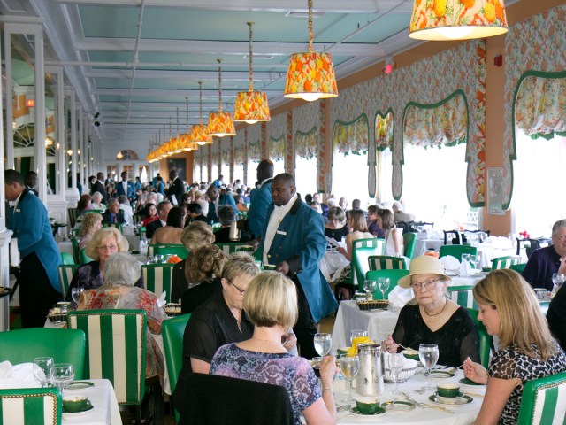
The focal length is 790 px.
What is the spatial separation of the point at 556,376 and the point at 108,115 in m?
27.7

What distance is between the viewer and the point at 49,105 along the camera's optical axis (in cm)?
1998

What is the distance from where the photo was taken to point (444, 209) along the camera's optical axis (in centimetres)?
1243

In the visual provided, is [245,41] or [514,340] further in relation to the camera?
[245,41]

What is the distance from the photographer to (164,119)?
31000 mm

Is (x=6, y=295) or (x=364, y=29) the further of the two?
(x=364, y=29)

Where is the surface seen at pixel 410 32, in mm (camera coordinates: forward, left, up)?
(3877, -625, 880)

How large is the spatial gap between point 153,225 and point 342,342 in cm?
495

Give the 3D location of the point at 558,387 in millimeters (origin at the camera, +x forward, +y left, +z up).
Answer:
(2664, -925, -587)

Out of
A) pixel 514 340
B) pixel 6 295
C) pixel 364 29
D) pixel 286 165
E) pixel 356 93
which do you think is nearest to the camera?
pixel 514 340

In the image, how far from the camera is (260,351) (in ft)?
9.03

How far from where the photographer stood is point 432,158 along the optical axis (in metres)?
13.0

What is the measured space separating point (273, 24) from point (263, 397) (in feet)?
33.8

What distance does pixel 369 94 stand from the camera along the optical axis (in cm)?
1510

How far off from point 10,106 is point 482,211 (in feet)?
20.7

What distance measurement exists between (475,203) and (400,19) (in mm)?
2950

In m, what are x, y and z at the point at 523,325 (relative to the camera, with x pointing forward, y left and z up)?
(2.91, -0.88, -0.41)

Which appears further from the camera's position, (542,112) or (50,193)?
(50,193)

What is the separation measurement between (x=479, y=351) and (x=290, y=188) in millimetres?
2185

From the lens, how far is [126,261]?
15.1 ft

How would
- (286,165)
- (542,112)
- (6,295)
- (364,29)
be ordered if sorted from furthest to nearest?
(286,165)
(364,29)
(542,112)
(6,295)

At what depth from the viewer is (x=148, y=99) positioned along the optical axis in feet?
76.4

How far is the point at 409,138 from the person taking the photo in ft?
43.1
